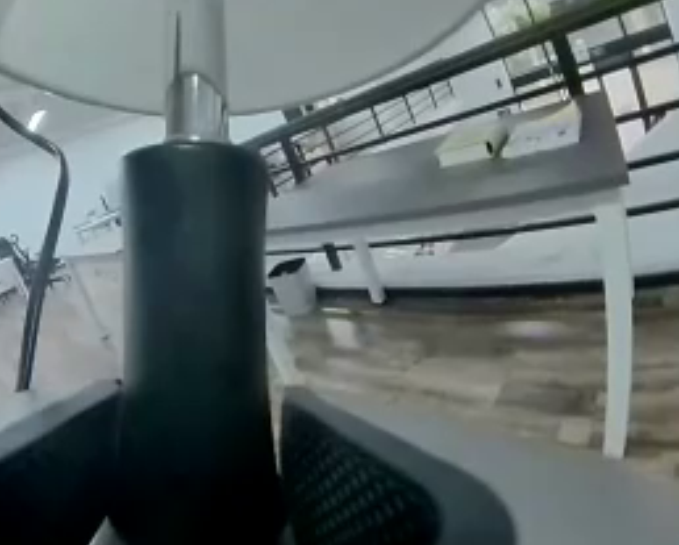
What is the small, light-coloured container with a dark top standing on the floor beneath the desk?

It appears to be a waste bin with a dark liner.

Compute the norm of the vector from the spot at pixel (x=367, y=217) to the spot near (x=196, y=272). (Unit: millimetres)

927 mm

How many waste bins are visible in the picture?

One waste bin.

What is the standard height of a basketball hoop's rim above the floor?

The rim of a standard basketball hoop is 10 feet, or about 3.05 metres, above the floor.

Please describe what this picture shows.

The picture shows an office-like space with a grey desk on white legs beside a black railing above a wood-patterned floor, with a large dark cylinder close to the camera.

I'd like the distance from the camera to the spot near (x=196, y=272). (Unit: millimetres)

81 mm

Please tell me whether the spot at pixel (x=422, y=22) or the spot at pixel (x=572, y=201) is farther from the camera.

the spot at pixel (x=572, y=201)

